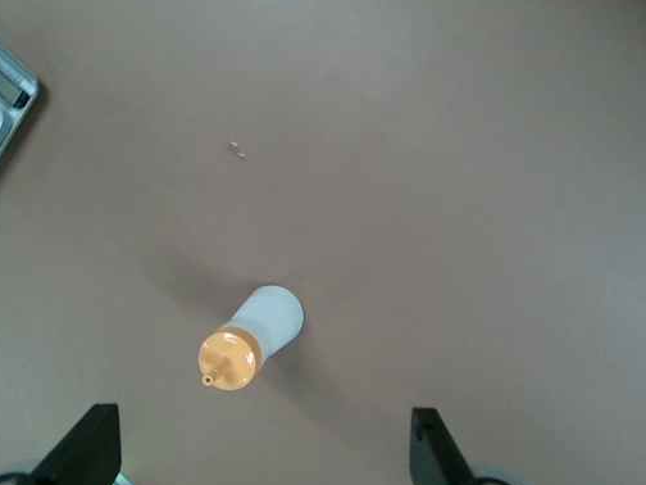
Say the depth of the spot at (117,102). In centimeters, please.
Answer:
58.5cm.
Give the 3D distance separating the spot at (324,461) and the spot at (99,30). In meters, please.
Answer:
0.584m.
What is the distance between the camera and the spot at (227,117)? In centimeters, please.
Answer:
56.4cm.
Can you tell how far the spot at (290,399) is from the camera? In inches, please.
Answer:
23.5in.
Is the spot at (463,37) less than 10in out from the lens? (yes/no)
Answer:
No.
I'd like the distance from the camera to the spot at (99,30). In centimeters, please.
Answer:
57.7cm.
